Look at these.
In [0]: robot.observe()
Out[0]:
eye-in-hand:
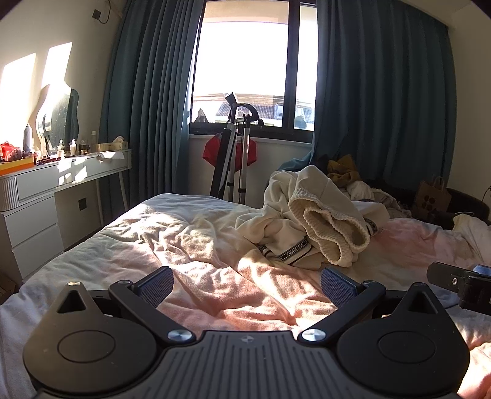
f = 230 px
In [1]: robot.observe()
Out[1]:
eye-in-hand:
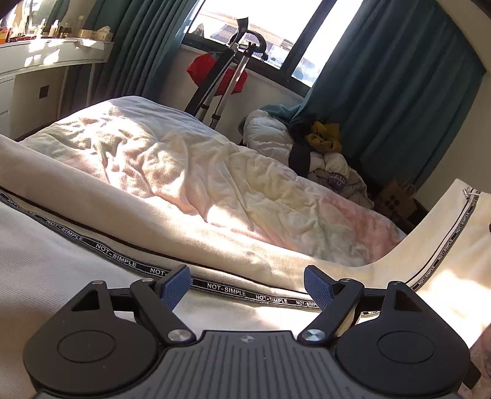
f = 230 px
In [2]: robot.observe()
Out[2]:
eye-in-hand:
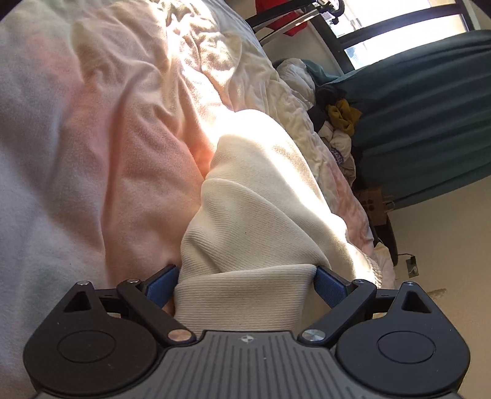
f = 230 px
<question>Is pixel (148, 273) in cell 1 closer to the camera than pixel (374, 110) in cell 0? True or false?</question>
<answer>true</answer>
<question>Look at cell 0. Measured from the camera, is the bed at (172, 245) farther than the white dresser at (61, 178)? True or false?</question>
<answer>false</answer>
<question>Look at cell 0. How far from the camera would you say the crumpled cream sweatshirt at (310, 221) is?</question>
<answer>0.42 m</answer>
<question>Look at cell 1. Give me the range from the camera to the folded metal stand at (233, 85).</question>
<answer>1.16 m</answer>
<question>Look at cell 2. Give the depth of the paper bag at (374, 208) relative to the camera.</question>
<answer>1.64 m</answer>
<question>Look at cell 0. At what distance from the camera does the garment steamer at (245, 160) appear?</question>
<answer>1.41 m</answer>
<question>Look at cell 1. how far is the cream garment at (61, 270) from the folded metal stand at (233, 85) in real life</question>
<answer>1.30 m</answer>
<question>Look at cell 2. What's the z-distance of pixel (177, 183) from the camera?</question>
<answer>0.18 m</answer>
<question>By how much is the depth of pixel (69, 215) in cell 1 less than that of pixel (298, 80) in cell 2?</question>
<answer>0.85 m</answer>
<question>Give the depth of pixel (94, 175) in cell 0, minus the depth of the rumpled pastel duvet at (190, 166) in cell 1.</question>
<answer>0.82 m</answer>
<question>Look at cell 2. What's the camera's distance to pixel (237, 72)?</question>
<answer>0.33 m</answer>
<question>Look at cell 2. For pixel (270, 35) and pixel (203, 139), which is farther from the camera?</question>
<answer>pixel (270, 35)</answer>
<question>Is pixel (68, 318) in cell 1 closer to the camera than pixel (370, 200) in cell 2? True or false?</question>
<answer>true</answer>
